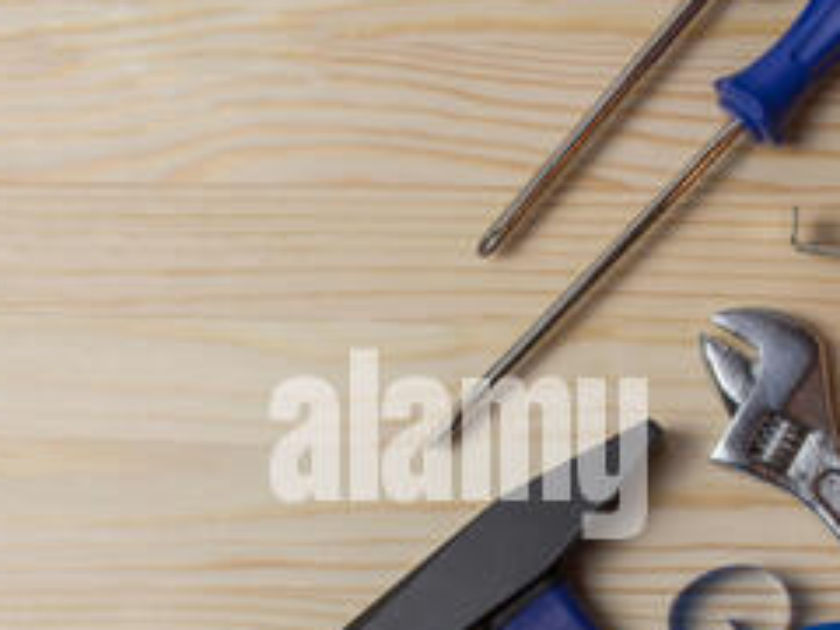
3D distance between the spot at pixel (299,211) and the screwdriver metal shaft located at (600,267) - 3.5 in
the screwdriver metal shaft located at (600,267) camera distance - 22.7 in
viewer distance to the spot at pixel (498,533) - 22.1 in
